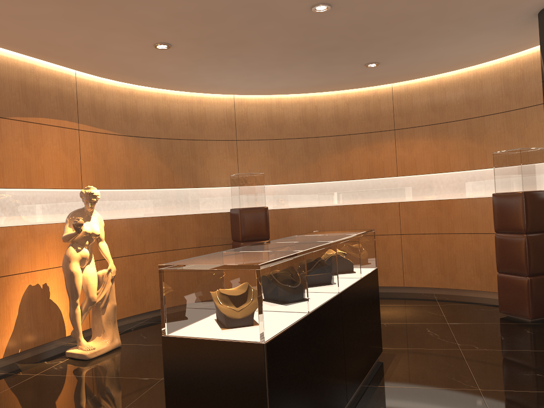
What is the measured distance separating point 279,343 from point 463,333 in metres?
3.47

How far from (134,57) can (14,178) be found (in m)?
1.89

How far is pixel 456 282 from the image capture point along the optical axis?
7.03 meters

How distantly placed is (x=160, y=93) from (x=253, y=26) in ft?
8.88

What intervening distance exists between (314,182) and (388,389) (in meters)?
4.48

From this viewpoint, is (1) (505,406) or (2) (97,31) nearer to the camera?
(1) (505,406)

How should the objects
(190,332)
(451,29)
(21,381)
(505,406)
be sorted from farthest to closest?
(451,29) → (21,381) → (505,406) → (190,332)

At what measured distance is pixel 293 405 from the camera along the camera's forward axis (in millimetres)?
2488

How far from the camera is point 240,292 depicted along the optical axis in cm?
228

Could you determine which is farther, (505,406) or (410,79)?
(410,79)

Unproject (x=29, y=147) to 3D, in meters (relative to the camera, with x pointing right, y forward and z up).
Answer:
(-2.71, 5.26, 0.63)

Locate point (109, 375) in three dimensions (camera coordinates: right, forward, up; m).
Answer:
(-1.53, 4.42, -1.61)

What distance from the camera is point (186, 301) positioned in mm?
2416

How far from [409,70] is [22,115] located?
5033 millimetres

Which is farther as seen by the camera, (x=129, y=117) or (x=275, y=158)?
(x=275, y=158)

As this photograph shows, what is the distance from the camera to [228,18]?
4.50 meters

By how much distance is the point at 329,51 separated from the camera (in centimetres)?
566

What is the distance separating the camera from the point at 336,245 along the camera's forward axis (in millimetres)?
3351

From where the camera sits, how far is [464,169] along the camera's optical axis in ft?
22.6

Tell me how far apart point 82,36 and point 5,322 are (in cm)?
304

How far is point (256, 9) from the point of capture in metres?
4.32

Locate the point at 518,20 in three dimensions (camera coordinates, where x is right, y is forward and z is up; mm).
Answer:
(2613, 4988, 1943)

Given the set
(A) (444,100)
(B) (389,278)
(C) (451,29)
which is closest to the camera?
(C) (451,29)
